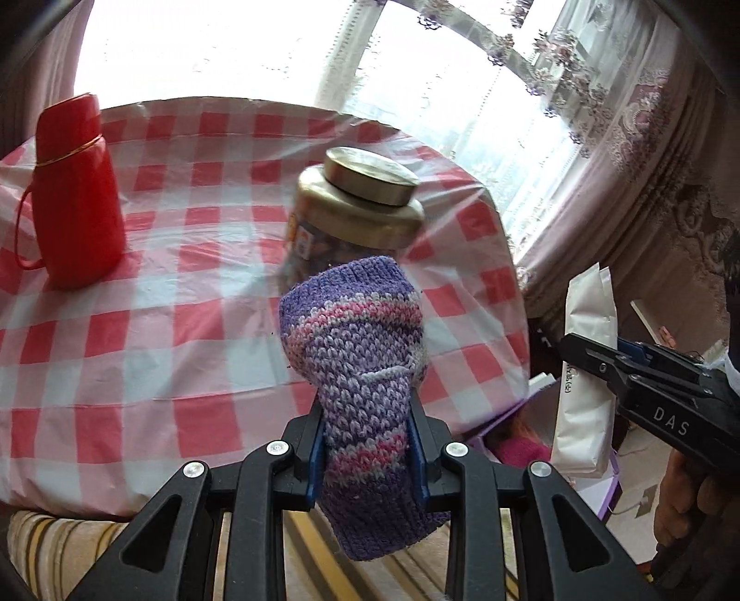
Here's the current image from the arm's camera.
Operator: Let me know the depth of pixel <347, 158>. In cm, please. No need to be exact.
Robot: 24cm
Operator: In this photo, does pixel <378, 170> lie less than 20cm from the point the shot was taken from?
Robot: no
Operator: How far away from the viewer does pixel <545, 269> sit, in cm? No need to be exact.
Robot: 102cm
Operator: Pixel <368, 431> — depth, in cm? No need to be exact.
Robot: 9cm
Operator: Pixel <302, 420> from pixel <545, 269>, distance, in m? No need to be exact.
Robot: 1.24m
